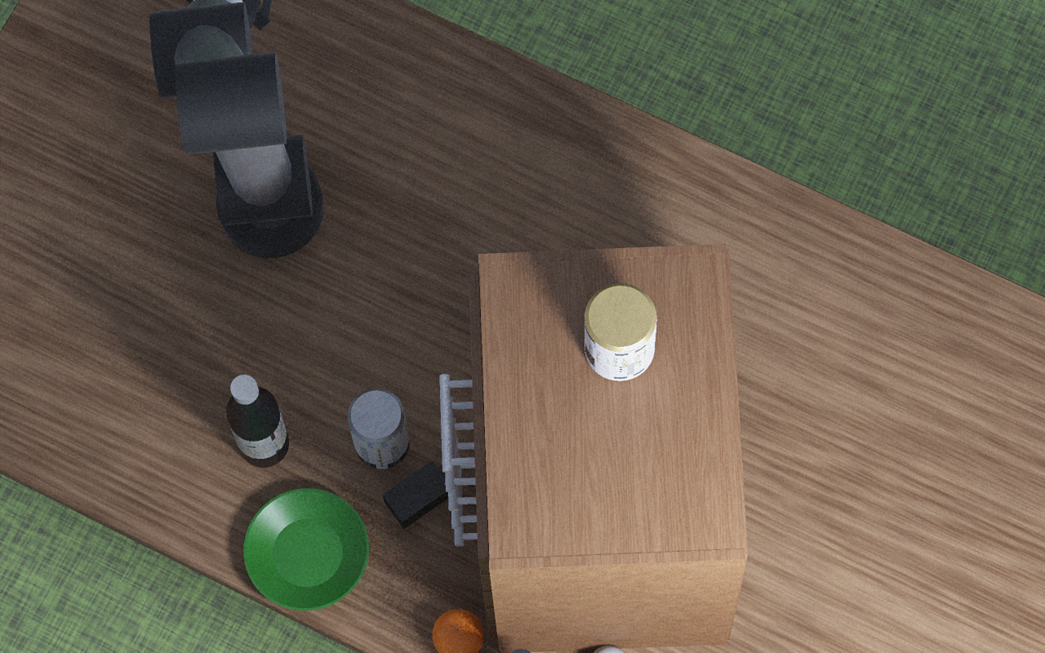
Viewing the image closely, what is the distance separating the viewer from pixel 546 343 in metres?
3.26

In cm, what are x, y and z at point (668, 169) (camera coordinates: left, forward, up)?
(-17.8, 376.9, 19.2)

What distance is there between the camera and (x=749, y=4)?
14.957 ft

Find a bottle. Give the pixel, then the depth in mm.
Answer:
(256, 423), 3513 mm

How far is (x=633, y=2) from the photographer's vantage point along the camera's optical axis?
4563mm

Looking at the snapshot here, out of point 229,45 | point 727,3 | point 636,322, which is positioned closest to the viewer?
point 636,322

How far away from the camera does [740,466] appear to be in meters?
3.22

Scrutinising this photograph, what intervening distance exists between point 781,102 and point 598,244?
85.2 centimetres

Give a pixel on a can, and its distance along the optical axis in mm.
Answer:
(379, 428), 3547 mm

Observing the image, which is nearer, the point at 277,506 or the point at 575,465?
the point at 575,465

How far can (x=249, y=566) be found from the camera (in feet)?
11.82

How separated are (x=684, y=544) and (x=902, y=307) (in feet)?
2.11

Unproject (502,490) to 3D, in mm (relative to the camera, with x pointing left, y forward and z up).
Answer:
(21, 3213, -172)

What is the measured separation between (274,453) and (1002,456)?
33.92 inches

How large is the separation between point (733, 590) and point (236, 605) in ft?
3.81

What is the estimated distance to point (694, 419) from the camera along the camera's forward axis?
3233 mm

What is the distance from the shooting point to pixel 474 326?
3283 mm

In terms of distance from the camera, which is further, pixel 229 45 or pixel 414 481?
pixel 414 481

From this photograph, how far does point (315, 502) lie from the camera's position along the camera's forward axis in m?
3.63
